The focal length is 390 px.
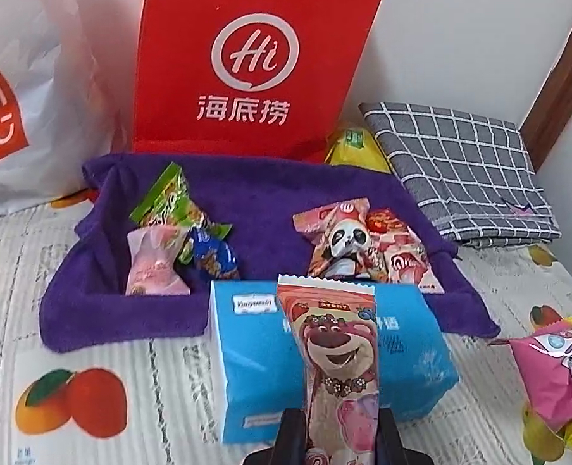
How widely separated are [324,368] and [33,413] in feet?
0.70

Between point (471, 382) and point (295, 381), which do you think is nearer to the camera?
point (295, 381)

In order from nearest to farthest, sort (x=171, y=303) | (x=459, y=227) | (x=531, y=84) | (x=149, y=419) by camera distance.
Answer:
(x=149, y=419)
(x=171, y=303)
(x=459, y=227)
(x=531, y=84)

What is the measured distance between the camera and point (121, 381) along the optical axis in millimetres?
233

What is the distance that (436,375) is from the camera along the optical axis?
0.22 m

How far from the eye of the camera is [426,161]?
0.50 metres

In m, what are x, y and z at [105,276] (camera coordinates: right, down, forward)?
(-0.138, 0.027, 0.275)

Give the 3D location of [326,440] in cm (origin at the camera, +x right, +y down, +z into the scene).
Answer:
(1.0, 5.6, 9.4)

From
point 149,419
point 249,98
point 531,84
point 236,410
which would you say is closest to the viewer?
point 236,410

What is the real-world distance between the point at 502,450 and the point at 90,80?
19.76 inches

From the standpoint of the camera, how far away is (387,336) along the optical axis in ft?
0.76

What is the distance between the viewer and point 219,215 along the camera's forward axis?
38.8cm

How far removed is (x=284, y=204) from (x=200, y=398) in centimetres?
24.3

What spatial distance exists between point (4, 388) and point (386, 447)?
25.8cm

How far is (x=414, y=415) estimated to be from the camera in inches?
9.59

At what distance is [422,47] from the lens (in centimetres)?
51.7

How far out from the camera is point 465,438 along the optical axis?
24.4 cm

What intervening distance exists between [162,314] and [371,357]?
0.18 metres

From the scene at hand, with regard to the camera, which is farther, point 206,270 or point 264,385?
point 206,270

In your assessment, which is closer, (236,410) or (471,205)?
(236,410)

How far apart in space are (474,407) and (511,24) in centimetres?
60.0

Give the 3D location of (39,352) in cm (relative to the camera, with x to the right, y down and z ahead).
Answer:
(-18.1, 7.4, 23.1)

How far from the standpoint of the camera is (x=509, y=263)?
460 millimetres
